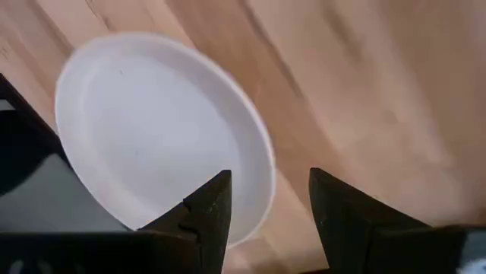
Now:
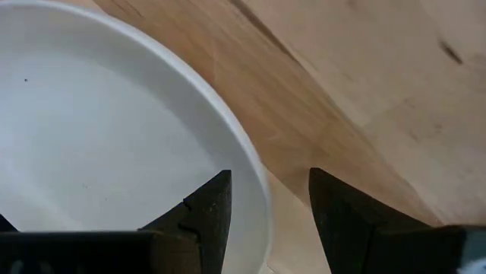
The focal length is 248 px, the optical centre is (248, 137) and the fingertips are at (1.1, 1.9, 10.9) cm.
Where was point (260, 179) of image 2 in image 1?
[273, 174]
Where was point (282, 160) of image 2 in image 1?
[290, 163]
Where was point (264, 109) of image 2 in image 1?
[282, 123]
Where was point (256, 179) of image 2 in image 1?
[269, 174]
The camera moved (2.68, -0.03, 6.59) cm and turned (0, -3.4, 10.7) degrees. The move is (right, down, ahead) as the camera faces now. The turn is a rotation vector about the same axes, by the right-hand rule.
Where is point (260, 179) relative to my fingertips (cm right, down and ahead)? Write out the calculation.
In image 1: (273, 174)
Lens distortion: small
Corrected for the turn = (273, 174) rotated by (0, 3.4, -10.7) degrees = (294, 168)
Parallax in x = 294 - 260 = 34 px
Pixels from centre = 294 - 248 = 46 px
Depth = (focal length * move right - pixels from centre * move ahead) / parallax = (248 * 2.68 - 46 * 6.59) / 34 = (664.64 - 303.14) / 34 = 361.5 / 34 = 10.6 cm
Right of the camera = (x - centre x) * depth / focal length = (260 - 248) * 10.6 / 248 = 0.5 cm
Down from the camera = (y - centre y) * depth / focal length = (179 - 137) * 10.6 / 248 = 1.8 cm
Offset = (right, down, depth) - fingertips = (0.5, 1.8, 10.6) - (1.1, 1.9, 10.9) = (-0.6, -0.1, -0.3) cm
Is that point where the fingertips would close? yes
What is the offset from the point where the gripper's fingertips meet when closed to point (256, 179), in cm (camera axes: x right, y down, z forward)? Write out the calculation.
In image 1: (269, 174)
Lens distortion: small
Corrected for the turn = (269, 174) rotated by (0, 3.4, -10.7) degrees = (290, 168)
Parallax in x = 290 - 256 = 34 px
Pixels from centre = 290 - 248 = 42 px
Depth = (focal length * move right - pixels from centre * move ahead) / parallax = (248 * 2.68 - 42 * 6.59) / 34 = (664.64 - 276.78) / 34 = 387.86 / 34 = 11.4 cm
Right of the camera = (x - centre x) * depth / focal length = (256 - 248) * 11.4 / 248 = 0.4 cm
Down from the camera = (y - centre y) * depth / focal length = (179 - 137) * 11.4 / 248 = 1.9 cm
Offset = (right, down, depth) - fingertips = (0.4, 1.9, 11.4) - (1.1, 1.9, 10.9) = (-0.7, 0.0, 0.5) cm
Is that point where the fingertips would close? yes
